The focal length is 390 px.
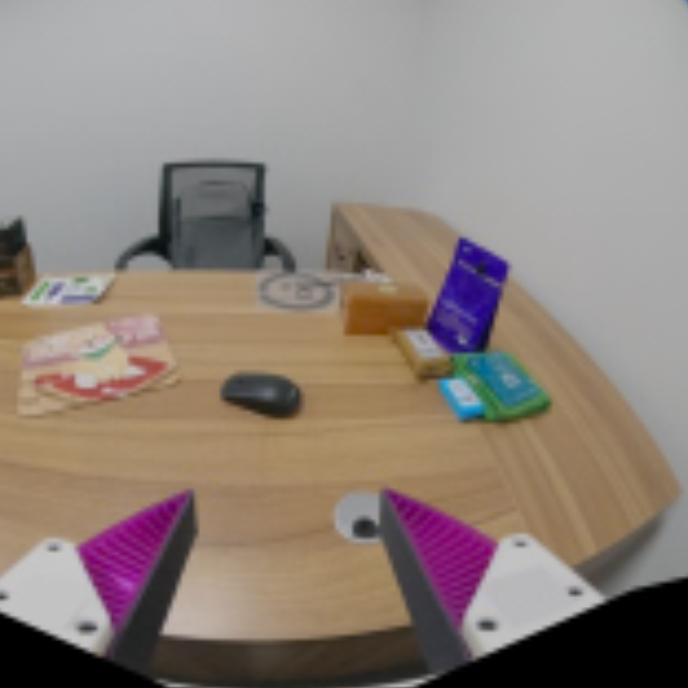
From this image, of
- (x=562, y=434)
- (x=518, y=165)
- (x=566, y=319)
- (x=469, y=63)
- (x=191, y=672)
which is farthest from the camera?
(x=469, y=63)

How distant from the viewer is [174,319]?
25.43 inches

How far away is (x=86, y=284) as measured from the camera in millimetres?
704

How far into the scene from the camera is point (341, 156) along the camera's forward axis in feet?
5.752

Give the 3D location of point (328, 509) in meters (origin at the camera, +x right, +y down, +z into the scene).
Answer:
(-0.013, 0.180, 0.396)

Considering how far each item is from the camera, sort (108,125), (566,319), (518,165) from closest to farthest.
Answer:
(566,319) → (518,165) → (108,125)

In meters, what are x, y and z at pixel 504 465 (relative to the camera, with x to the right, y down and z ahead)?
(0.232, 0.167, 0.493)

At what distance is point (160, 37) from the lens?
1.198 meters

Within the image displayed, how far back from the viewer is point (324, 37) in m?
1.385

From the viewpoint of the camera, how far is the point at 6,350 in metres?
0.479

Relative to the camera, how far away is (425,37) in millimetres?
1439

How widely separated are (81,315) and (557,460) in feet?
2.849

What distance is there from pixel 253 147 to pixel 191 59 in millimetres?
564

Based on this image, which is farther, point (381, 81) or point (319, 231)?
point (319, 231)

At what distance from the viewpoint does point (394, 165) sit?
1.825m

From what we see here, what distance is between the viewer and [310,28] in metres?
1.344

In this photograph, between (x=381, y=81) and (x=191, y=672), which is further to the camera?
(x=381, y=81)

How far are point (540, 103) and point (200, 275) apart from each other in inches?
43.39

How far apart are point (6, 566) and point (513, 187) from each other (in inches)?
57.64

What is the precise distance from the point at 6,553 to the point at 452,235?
153.6 centimetres

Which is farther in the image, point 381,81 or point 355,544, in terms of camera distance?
point 381,81

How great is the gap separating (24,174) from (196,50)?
1.109 m

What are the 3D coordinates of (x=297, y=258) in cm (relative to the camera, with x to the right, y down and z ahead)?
(-23.8, -45.9, 201.1)
